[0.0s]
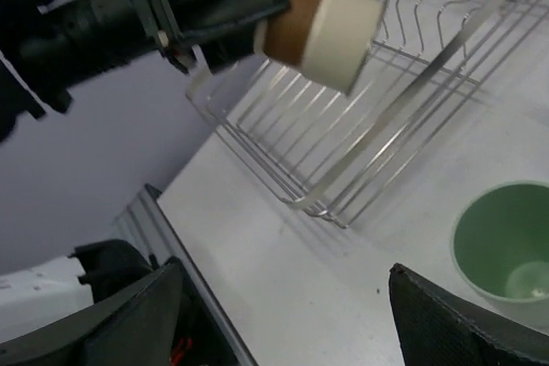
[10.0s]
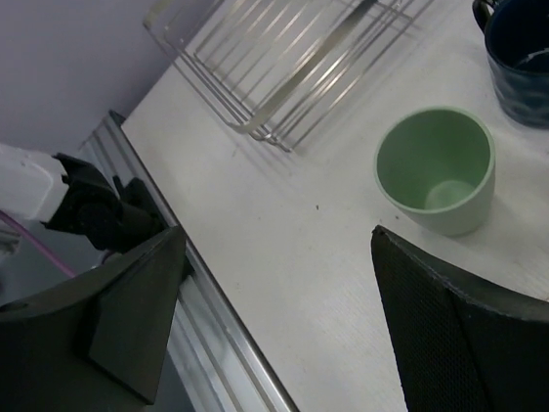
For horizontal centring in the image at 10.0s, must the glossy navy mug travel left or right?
Left.
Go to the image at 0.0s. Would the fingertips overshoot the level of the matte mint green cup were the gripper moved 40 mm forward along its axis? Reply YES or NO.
NO.
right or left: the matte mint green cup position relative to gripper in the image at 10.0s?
Right.
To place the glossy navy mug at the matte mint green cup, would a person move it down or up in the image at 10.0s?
Down.
